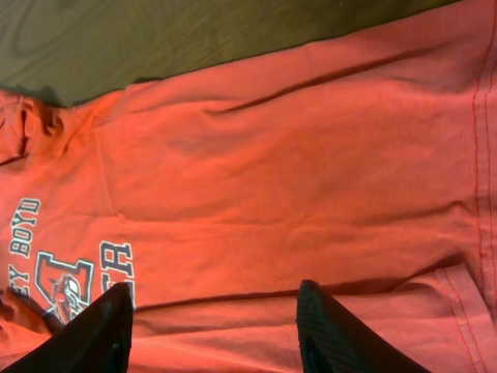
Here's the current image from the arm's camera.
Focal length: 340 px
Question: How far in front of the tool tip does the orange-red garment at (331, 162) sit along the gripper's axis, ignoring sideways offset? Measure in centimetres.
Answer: About 17.4 cm

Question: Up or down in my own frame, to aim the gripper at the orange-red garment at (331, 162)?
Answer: Down

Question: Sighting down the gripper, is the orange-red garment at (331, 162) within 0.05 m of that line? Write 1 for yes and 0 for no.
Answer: 0

